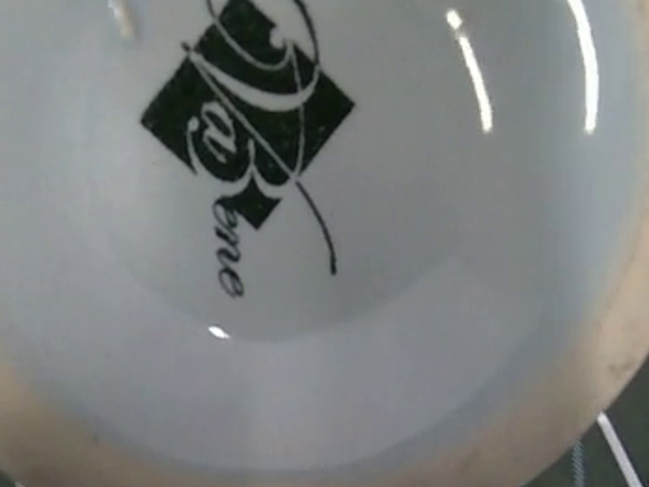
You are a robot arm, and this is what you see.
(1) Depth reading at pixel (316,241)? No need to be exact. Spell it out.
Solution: eight centimetres
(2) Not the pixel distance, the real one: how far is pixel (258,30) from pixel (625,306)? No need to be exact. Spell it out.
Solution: five centimetres
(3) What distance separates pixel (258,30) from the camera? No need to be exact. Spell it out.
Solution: eight centimetres
